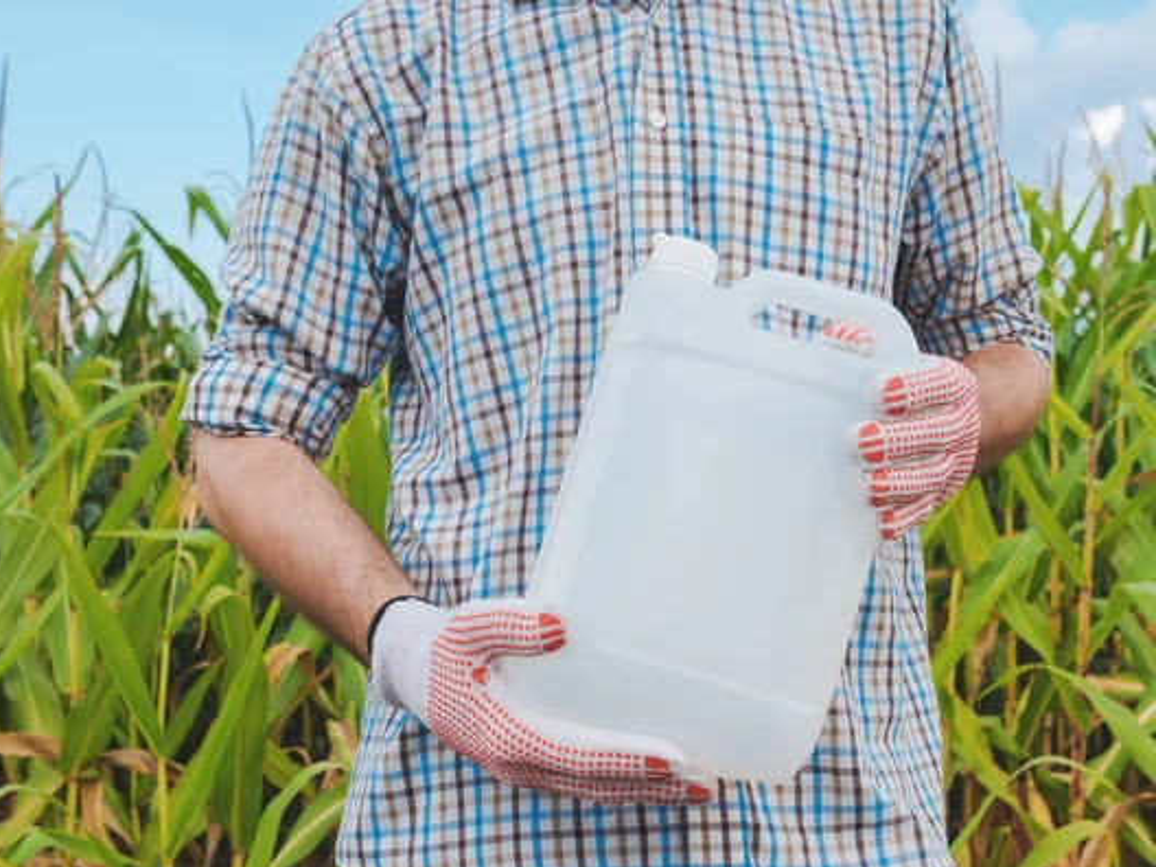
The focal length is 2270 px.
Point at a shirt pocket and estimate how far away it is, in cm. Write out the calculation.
Position in the image: (800, 202)
Edges: (717, 128), (889, 285)
Span in the image = √((889 - 717)² + (285 - 128)²) = 233 px
Real span ≈ 16.1 cm
Depth = focal length · real span / span in the image = 2270 · 16.1 / 233 = 156.9 cm
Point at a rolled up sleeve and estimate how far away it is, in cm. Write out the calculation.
Position in the image: (305, 274)
Edges: (274, 436), (327, 47)
Span in the image = √((327 - 274)² + (436 - 47)²) = 393 px
Real span ≈ 28.7 cm
Depth = focal length · real span / span in the image = 2270 · 28.7 / 393 = 165.8 cm
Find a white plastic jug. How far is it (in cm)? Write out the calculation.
Position in the image: (712, 519)
Edges: (677, 743), (756, 274)
Span in the image = √((756 - 677)² + (743 - 274)²) = 476 px
Real span ≈ 27.5 cm
Depth = focal length · real span / span in the image = 2270 · 27.5 / 476 = 131.1 cm
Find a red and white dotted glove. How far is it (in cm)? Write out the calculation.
Position in the image: (500, 723)
Edges: (382, 622), (706, 802)
Span in the image = √((706 - 382)² + (802 - 622)²) = 371 px
Real span ≈ 21.5 cm
Depth = focal length · real span / span in the image = 2270 · 21.5 / 371 = 131.5 cm
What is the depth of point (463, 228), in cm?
159.5
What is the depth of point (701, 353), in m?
1.32
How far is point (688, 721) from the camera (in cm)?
130.9
